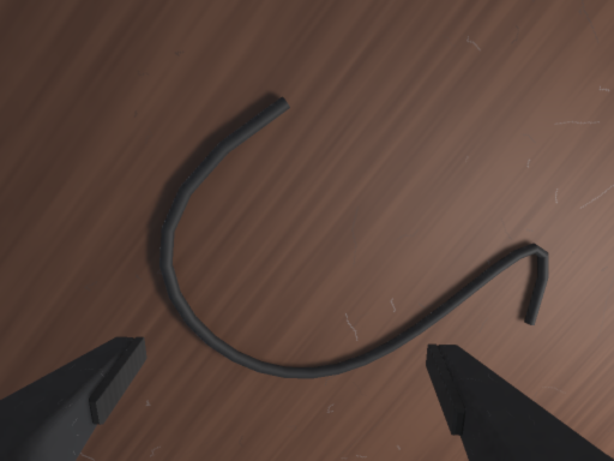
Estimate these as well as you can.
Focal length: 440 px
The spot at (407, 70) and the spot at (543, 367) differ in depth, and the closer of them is the spot at (407, 70).
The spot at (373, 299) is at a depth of 22.7 centimeters.
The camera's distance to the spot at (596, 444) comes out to 30.0 centimeters.
